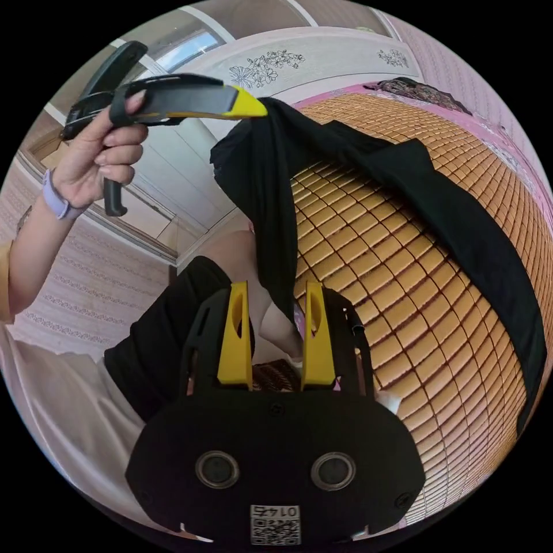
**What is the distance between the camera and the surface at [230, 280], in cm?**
26.5

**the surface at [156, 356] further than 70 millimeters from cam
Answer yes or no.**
Yes

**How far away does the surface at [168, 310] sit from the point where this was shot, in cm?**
19.4

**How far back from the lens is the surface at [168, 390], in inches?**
5.4

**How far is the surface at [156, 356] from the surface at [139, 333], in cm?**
4.1

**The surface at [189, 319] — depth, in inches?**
7.9

